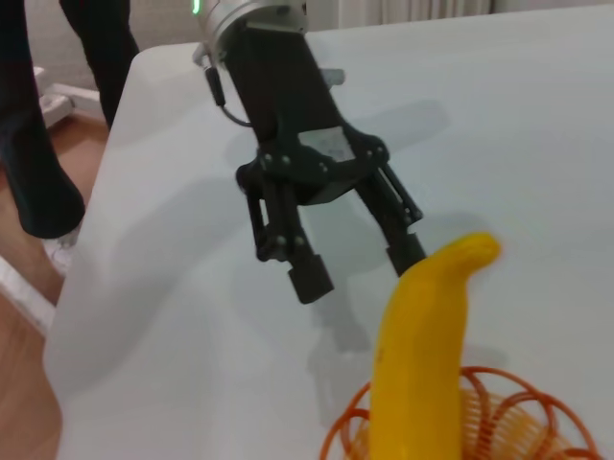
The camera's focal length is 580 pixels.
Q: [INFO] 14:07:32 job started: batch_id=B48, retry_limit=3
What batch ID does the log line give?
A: B48
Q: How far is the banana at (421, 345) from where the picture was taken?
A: Depth: 22.6 centimeters.
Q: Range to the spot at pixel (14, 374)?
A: The depth is 117.7 centimeters.
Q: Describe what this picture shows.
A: A black two-fingered robot gripper hangs over a pale tabletop, with a yellow banana standing up near an orange, loopy-edged basket in the foreground.
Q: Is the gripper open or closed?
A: It is open.
